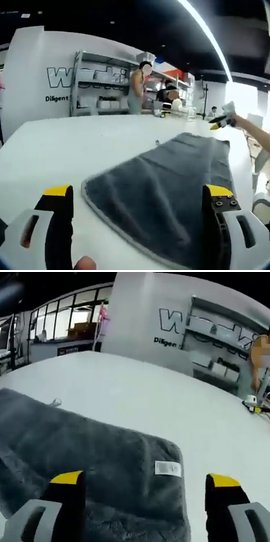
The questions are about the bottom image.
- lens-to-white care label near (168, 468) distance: 21 centimetres
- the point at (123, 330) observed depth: 246 centimetres
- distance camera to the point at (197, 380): 85 centimetres
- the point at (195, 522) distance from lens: 13 centimetres
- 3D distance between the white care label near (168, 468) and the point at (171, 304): 280 centimetres
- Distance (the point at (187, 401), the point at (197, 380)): 44 centimetres
